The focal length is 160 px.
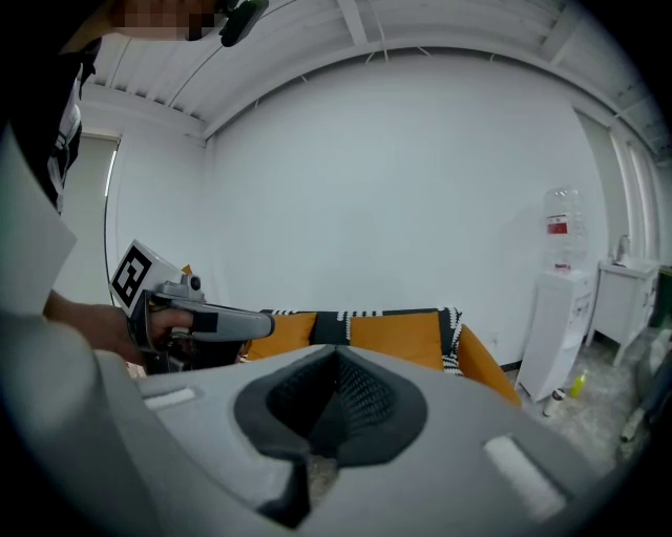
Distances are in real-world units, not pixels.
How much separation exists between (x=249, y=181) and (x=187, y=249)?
94.9cm

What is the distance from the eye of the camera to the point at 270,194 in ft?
3.895

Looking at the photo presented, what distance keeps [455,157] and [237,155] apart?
188.3cm

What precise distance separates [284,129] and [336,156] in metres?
0.619

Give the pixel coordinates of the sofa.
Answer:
(479, 357)

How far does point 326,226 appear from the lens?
1072 millimetres

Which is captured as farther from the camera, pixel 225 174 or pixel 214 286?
pixel 214 286

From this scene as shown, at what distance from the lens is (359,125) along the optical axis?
892 millimetres

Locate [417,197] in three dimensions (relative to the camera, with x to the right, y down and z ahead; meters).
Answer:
(0.503, -0.431, 0.860)

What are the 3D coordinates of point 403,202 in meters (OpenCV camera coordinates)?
(0.423, -0.402, 0.892)

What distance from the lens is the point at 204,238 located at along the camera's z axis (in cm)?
145.9

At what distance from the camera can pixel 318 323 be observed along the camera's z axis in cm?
111.4

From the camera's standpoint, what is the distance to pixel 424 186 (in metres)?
0.835

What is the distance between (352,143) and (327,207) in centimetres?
49.5

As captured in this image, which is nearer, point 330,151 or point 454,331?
point 454,331

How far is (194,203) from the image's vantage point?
134.4 centimetres

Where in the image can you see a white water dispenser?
(562, 316)

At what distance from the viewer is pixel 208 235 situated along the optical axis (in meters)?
1.514

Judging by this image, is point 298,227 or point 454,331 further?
point 298,227
